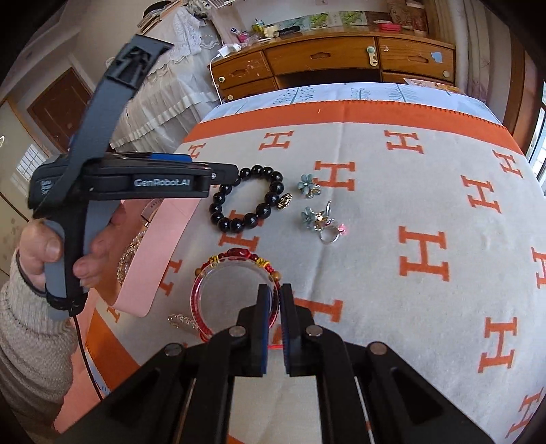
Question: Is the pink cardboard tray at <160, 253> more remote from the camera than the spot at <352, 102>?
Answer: No.

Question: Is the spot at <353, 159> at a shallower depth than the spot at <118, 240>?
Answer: Yes.

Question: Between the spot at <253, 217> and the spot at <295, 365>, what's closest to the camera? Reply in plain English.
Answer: That would be the spot at <295, 365>.

